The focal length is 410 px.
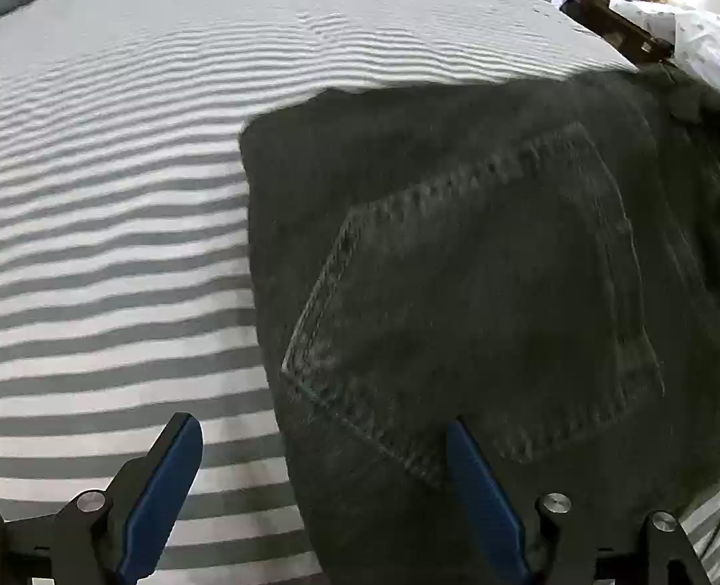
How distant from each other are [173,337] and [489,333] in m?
0.115

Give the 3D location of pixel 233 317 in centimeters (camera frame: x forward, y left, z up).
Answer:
(15.3, 4.9, -1.0)

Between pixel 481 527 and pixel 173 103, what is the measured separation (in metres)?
0.286

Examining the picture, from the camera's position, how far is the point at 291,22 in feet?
1.135

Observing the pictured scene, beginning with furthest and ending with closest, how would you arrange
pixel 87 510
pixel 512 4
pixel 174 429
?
1. pixel 512 4
2. pixel 174 429
3. pixel 87 510

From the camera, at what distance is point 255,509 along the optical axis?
116 mm

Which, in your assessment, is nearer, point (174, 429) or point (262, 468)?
point (174, 429)

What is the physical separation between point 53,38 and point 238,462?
54.2 centimetres

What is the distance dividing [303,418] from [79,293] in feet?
0.374

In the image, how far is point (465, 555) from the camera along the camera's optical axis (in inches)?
4.02

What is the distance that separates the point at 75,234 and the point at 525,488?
209mm

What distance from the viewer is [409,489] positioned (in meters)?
0.110

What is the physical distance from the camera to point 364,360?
0.126m

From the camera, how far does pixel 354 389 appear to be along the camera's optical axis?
12.2 cm

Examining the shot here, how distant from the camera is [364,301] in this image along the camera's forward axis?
0.442 ft

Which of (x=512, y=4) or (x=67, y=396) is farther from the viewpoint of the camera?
(x=512, y=4)

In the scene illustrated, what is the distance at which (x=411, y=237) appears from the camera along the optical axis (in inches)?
5.68

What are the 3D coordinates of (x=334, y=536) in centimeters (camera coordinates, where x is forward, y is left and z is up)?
(10.4, 0.6, -7.1)

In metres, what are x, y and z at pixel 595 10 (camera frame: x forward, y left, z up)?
(1.286, -1.099, 1.276)

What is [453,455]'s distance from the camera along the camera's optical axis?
0.337ft

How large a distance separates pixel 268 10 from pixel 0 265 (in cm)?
38.3

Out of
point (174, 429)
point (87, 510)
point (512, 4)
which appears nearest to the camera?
point (87, 510)

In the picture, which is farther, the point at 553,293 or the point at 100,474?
the point at 553,293
